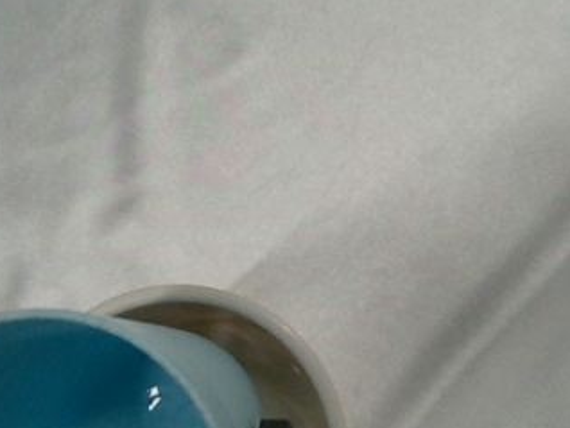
I'd like to know which is nearer the camera: the surface at (499, 402) or the surface at (2, 99). Answer in a sentence. -> Comparing the surface at (499, 402) with the surface at (2, 99), the nearer to the camera is the surface at (499, 402).
What is the distance between the camera and the surface at (282, 108), in mm? Answer in a sentence. -> The range from the camera to the surface at (282, 108) is 296 millimetres.
Length of the straight line joining the surface at (282, 108) and the surface at (85, 163), in mm? Answer in a sentence. -> The distance of the surface at (282, 108) from the surface at (85, 163) is about 87 millimetres.
camera to the surface at (479, 368) distance pls
[mm] Answer in a sentence. -> The surface at (479, 368) appears at a camera distance of 269 millimetres.
distance camera the surface at (85, 163)
[mm] Answer in a sentence. -> The camera's distance to the surface at (85, 163) comes out to 298 millimetres.
